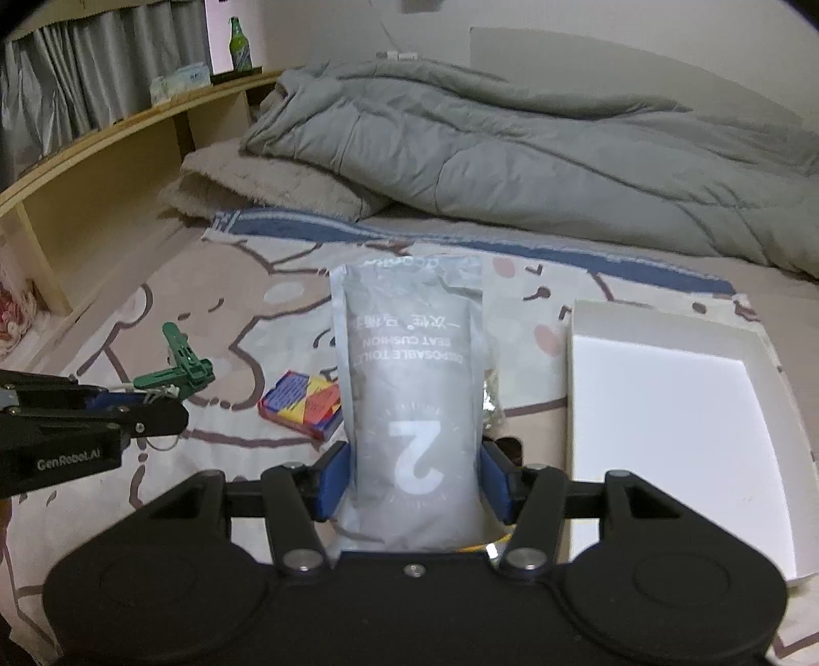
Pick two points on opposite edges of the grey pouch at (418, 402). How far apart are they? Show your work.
Actual size ≈ 5.2 cm
Opposite edges: (342, 405), (481, 401)
Size in the image = √((481 - 342)² + (405 - 401)²) = 139 px
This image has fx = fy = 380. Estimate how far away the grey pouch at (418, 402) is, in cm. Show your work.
Depth = focal length · actual size / size in the image = 380 · 5.2 / 139 = 14.2 cm
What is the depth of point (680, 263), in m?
0.546
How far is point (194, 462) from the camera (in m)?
0.323
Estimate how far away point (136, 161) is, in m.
0.733
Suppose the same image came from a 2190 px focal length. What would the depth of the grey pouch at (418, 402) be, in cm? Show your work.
Depth = focal length · actual size / size in the image = 2190 · 5.2 / 139 = 81.9 cm
